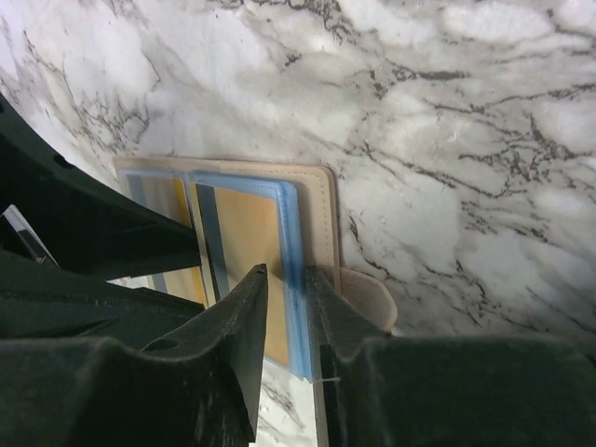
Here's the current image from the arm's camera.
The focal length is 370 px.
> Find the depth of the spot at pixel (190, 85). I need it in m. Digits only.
0.164
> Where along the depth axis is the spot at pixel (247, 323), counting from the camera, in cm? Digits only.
11.0
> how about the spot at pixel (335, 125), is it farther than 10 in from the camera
no
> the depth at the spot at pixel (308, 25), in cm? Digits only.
11.8
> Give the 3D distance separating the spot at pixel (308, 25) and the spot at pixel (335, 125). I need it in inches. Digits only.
1.3
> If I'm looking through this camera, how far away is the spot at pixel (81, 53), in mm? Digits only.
215
